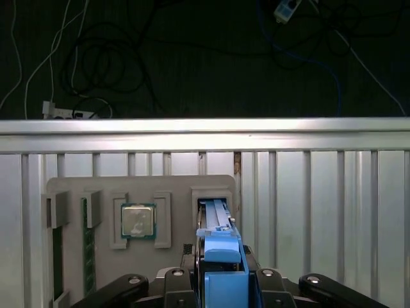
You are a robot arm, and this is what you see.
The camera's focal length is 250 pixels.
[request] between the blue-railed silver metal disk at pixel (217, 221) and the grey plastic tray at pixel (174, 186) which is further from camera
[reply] grey plastic tray
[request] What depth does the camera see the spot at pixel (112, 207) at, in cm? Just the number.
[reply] 26.6
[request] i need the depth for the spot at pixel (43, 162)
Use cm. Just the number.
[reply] 28.2
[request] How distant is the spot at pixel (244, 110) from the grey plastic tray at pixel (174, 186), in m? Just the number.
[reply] 0.890
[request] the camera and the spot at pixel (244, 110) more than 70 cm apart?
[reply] yes
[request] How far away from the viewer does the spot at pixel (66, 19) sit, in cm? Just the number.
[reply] 111.0
